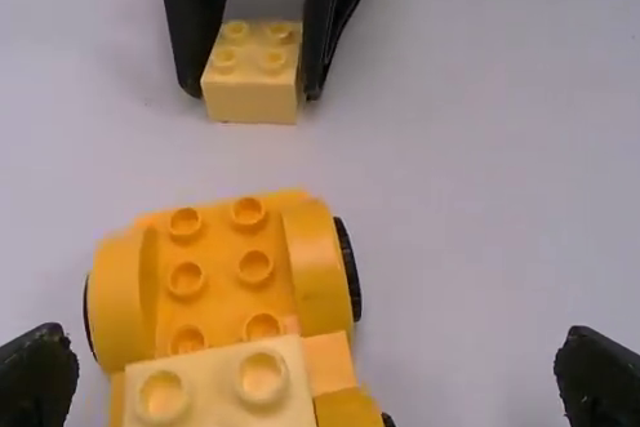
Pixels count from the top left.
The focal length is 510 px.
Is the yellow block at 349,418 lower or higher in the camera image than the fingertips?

lower

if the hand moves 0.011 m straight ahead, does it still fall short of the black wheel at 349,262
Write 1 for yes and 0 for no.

1

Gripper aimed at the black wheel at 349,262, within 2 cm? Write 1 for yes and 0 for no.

1

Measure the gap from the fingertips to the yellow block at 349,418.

roughly 1.3 cm

